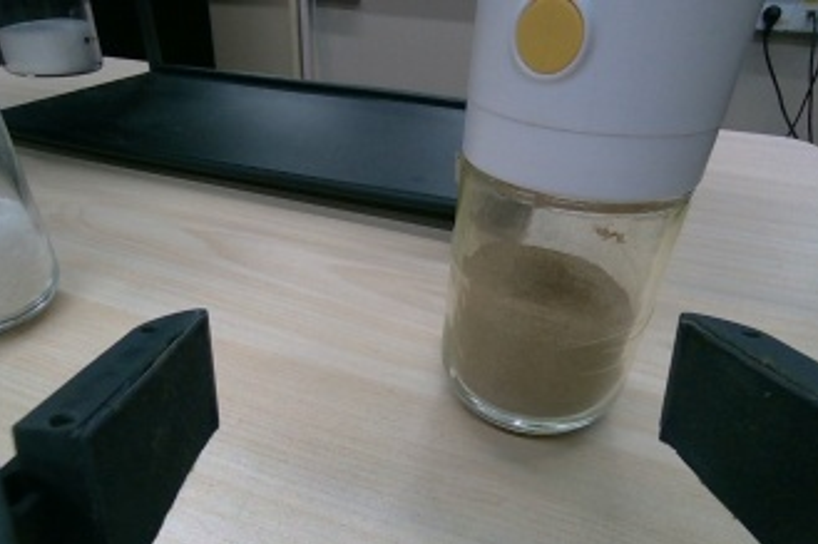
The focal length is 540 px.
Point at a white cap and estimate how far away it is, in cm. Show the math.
Location: (602, 83)
Edge pixels: (468, 100), (727, 100)
Size in pixels = 727 - 468 = 259 px
True size ≈ 5.5 cm
Depth = focal length * true size / size in pixels = 540 * 5.5 / 259 = 11.5 cm
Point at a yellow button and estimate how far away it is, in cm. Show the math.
Location: (550, 26)
Edge pixels: (515, 37), (583, 37)
Size in pixels = 583 - 515 = 68 px
True size ≈ 1.3 cm
Depth = focal length * true size / size in pixels = 540 * 1.3 / 68 = 10.3 cm
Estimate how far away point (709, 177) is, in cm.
36.6
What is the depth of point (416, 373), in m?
0.193
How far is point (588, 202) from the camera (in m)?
0.121
